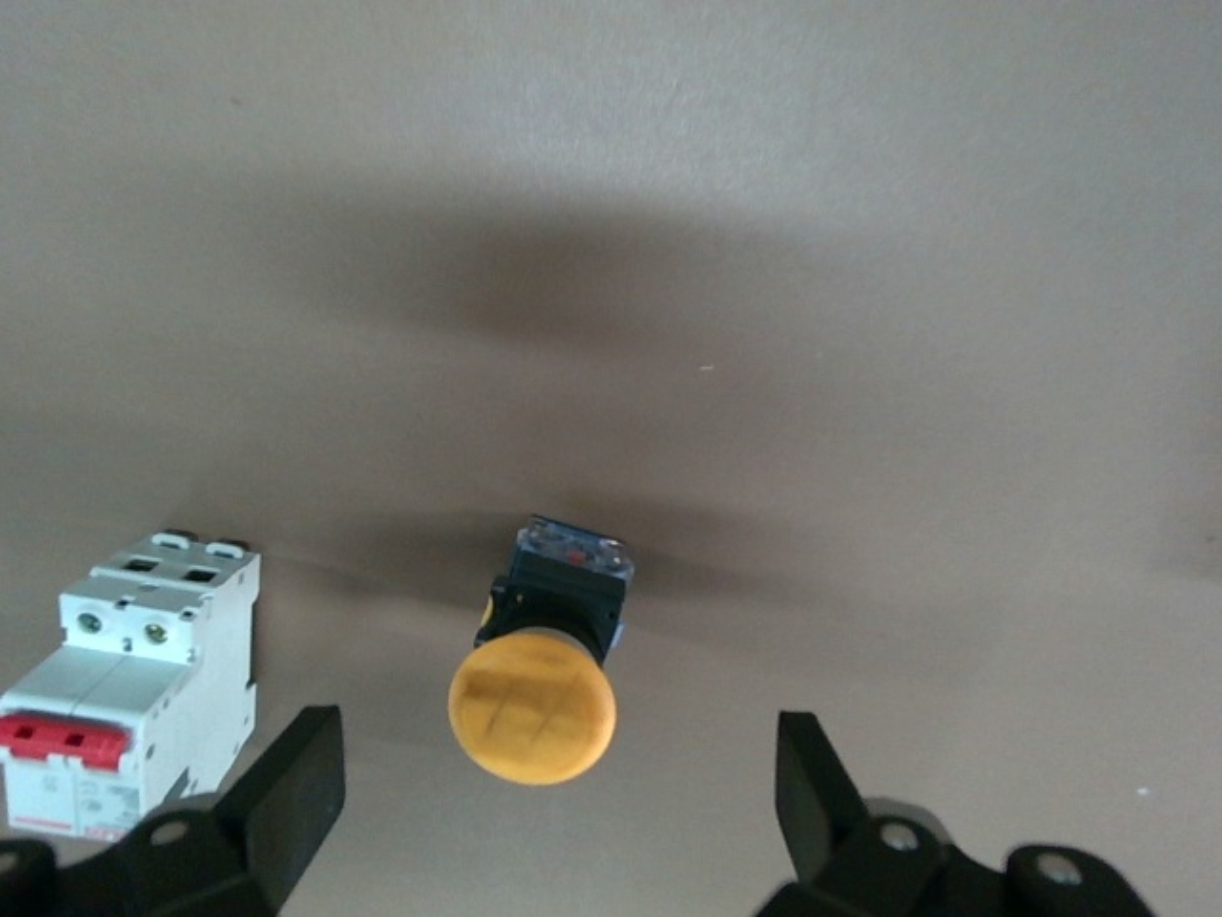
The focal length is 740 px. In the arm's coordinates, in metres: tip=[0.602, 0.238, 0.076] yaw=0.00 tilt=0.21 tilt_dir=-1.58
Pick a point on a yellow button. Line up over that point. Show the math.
Yellow button: pixel (535, 711)
Spot straight below the gripper: (567, 723)
Error right in the picture ≈ -0.007 m
Error up in the picture ≈ 0.003 m
Picture right, in the arm's axes = (cos(yaw), sin(yaw)) = (cos(0.00), sin(0.00)) = (1.000, 0.000)
Picture up, in the arm's axes = (-sin(yaw), cos(yaw)) = (0.000, 1.000)
Move = error right × picture right + error up × picture up = -0.007 × (1.000, 0.000) + 0.003 × (0.000, 1.000) = (-0.007, 0.003) m
Goal = tip + move = (0.602, 0.238) + (-0.007, 0.003) = (0.595, 0.241) m
Length of the move = √((-0.007)² + 0.003²) = 0.008 m
Lined up before the move (within 0.02 m)? 0.008 < 0.02, so yes
